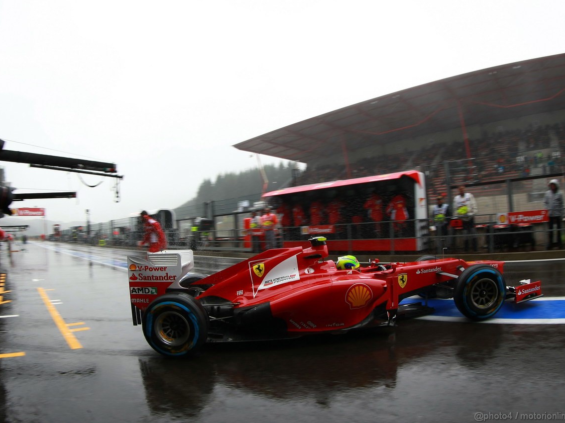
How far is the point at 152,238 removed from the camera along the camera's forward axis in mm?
7800

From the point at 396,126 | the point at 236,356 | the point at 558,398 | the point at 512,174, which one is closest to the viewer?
the point at 558,398

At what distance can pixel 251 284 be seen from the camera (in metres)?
4.94

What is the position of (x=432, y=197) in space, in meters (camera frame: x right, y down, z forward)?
(4.85, -0.45, 13.87)

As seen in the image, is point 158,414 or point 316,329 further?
point 316,329

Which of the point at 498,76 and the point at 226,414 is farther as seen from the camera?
the point at 498,76

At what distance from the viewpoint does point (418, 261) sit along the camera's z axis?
5.79 m

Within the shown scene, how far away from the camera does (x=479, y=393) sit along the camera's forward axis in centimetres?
316

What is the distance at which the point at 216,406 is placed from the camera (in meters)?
3.27

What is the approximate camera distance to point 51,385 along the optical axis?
3.86 m

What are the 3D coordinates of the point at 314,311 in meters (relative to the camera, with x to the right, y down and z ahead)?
(0.34, 1.05, 4.50)

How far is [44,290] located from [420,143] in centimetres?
2757

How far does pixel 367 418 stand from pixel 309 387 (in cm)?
68

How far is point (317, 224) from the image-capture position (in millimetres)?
16332

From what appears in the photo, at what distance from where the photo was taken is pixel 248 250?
17.5 metres

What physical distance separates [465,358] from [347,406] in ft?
4.69

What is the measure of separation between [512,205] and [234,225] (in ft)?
39.8

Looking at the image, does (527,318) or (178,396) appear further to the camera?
(527,318)

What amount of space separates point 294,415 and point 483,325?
2831 millimetres

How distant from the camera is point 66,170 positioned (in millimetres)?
14650

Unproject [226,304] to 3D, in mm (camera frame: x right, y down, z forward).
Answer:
(-628, 1044, 4750)

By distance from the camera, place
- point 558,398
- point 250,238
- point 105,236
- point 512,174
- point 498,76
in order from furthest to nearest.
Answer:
point 105,236
point 498,76
point 250,238
point 512,174
point 558,398

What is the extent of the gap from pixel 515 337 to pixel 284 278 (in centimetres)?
247
